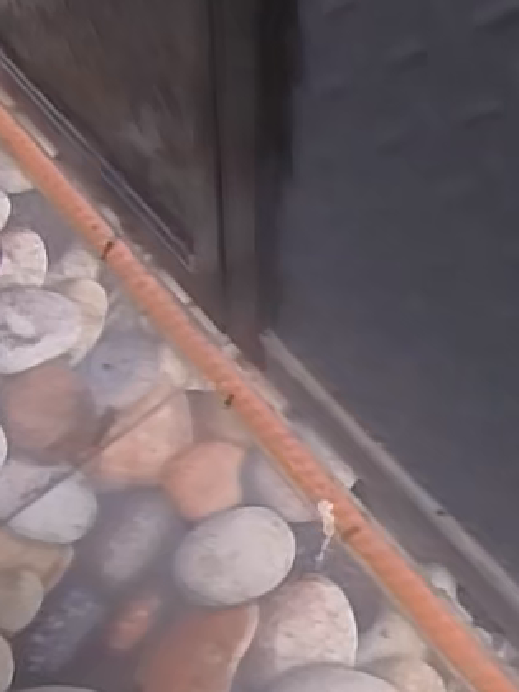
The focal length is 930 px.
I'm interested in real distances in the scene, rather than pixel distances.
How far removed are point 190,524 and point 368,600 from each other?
0.450 feet

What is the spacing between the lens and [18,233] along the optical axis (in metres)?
0.81

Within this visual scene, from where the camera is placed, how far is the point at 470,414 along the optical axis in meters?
0.48

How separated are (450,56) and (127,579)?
0.42m

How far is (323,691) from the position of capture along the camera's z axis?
57.5 centimetres

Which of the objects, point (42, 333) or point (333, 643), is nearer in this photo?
point (333, 643)

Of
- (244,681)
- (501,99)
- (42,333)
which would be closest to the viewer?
(501,99)

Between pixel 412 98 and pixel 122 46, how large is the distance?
1.095ft

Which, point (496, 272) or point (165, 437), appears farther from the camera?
point (165, 437)

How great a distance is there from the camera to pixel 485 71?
0.35 metres

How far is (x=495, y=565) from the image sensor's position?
0.53 meters

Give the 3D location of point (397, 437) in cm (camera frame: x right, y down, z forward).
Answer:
(8.4, 5.6, 56.2)

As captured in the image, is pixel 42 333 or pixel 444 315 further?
pixel 42 333

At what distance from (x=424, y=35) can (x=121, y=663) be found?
0.43 m

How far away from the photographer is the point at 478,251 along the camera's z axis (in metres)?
0.40

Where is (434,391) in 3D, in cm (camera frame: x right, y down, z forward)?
(9.4, 2.5, 50.2)

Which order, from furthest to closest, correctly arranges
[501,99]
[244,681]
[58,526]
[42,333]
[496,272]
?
[42,333] > [58,526] > [244,681] > [496,272] > [501,99]

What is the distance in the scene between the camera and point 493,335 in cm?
42.6

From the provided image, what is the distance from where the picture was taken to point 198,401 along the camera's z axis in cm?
69.9

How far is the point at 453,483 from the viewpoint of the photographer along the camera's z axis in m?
0.53

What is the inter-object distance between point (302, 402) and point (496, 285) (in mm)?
245

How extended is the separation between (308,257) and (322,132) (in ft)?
0.33

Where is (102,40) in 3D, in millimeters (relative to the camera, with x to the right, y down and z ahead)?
(-108, -209, 672)
